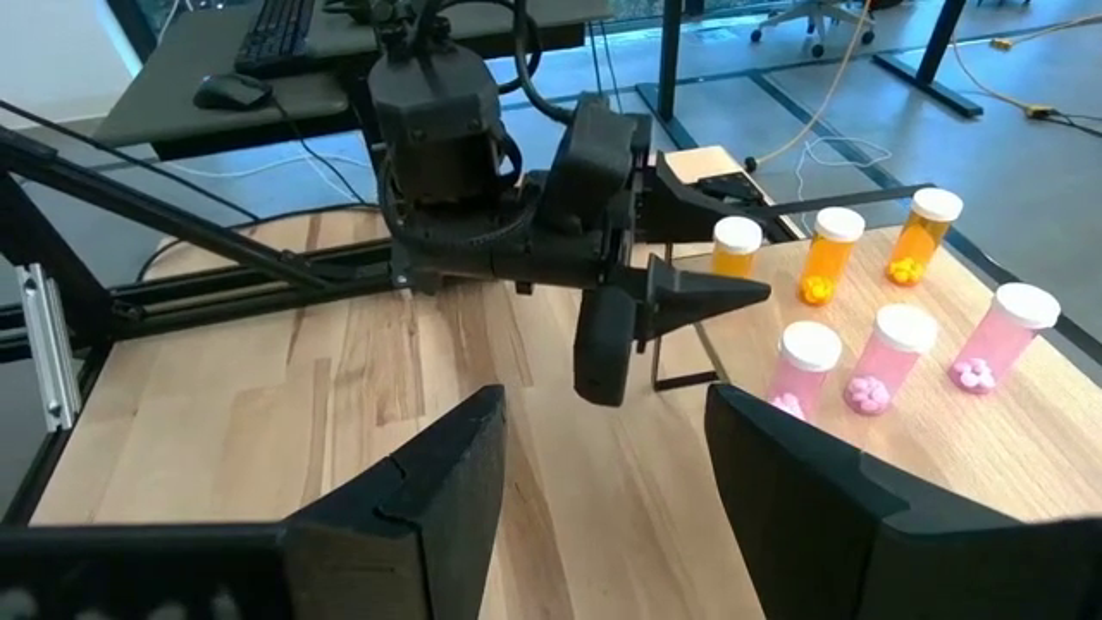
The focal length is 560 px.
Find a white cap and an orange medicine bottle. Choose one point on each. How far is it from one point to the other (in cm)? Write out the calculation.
White cap: pixel (1030, 307), depth ~ 27.3 cm
Orange medicine bottle: pixel (839, 223), depth ~ 32.8 cm
Gap in the image plane ~ 8.4 cm
Depth gap = 32.8 - 27.3 = 5.5 cm
Straight-line distance = sqrt(gap in the image plane**2 + depth gap**2) = sqrt(8.4**2 + 5.5**2) = 10.0 cm
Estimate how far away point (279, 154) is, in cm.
90.0
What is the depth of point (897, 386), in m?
0.29
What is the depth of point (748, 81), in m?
2.95
